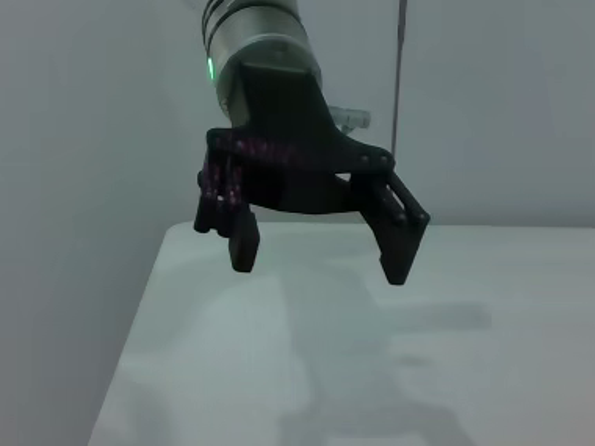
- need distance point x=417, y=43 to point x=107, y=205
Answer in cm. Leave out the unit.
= 29.0
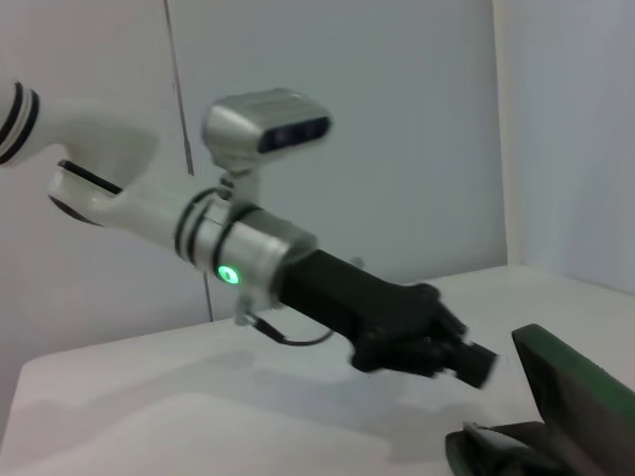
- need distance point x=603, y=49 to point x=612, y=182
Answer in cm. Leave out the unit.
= 13.1
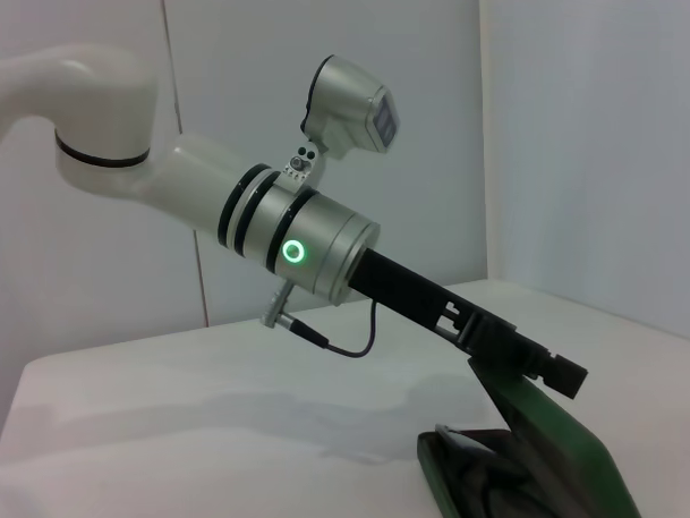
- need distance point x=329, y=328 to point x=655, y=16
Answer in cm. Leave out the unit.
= 44.2
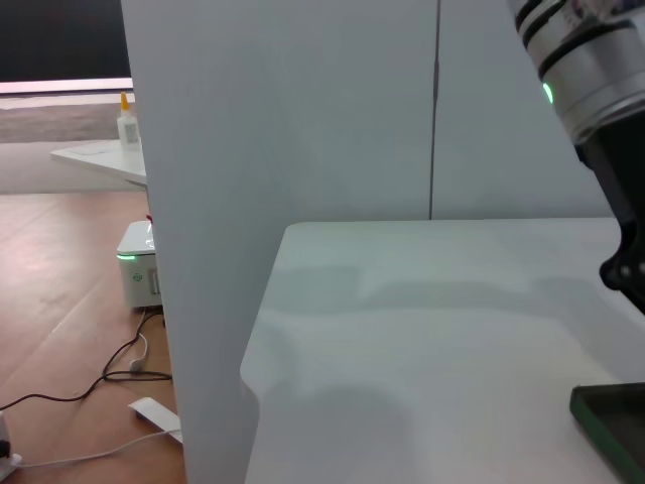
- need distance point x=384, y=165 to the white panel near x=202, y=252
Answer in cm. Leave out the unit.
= 26.9
